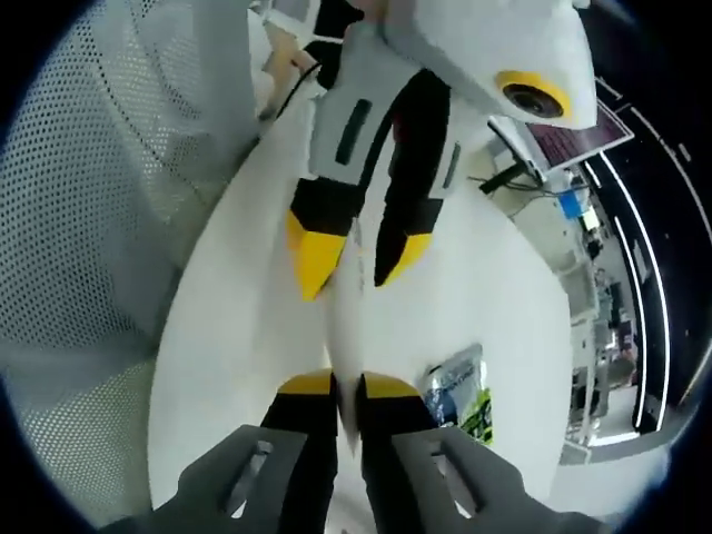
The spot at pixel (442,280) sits 25.4 centimeters from the camera.
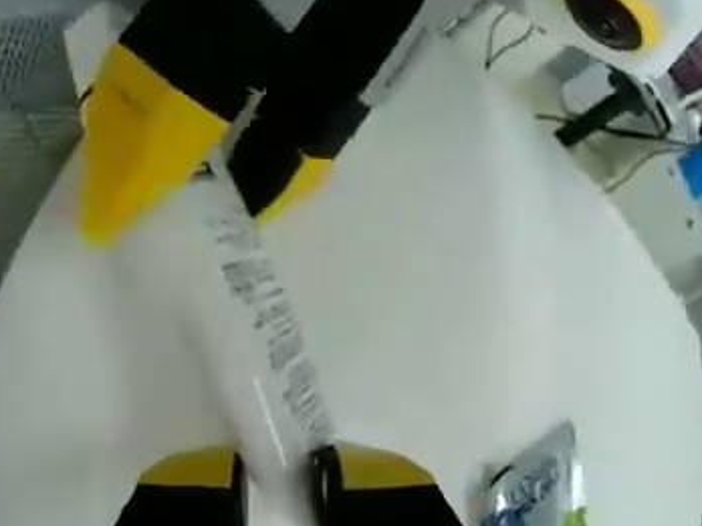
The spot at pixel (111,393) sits 10.8 centimeters from the camera.
